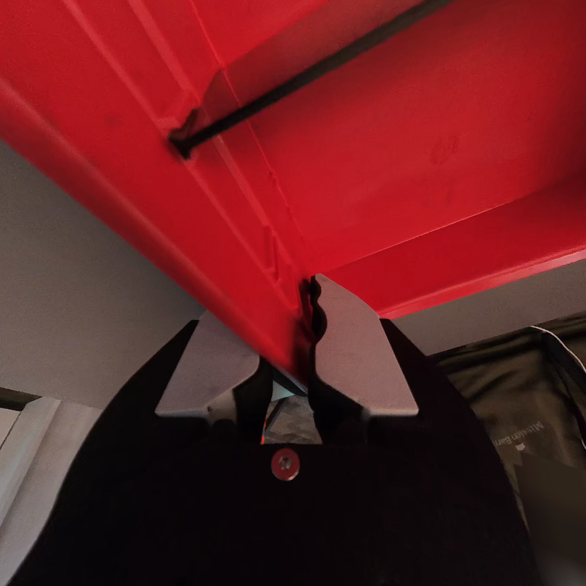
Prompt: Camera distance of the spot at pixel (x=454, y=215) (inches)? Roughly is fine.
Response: 7 in

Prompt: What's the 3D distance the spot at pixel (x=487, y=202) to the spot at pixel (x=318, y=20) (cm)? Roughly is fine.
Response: 15 cm

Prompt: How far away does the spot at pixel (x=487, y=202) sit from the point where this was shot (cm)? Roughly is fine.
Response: 17 cm

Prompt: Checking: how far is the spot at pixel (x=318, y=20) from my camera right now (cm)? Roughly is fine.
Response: 10 cm

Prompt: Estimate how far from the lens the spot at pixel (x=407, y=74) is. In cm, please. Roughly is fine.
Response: 11 cm

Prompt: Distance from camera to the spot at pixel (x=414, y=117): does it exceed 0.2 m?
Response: no

